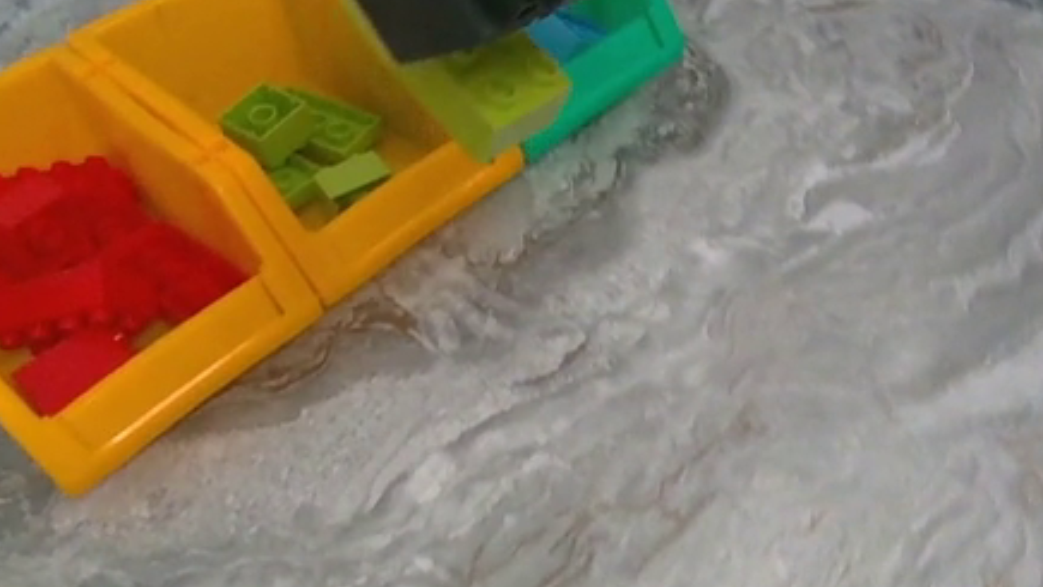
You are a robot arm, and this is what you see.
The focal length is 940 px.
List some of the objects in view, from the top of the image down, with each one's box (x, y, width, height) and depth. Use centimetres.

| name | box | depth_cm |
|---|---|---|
| red toy brick | [146, 223, 101, 100] | 40.9 |
| red toy brick | [12, 331, 120, 86] | 37.0 |

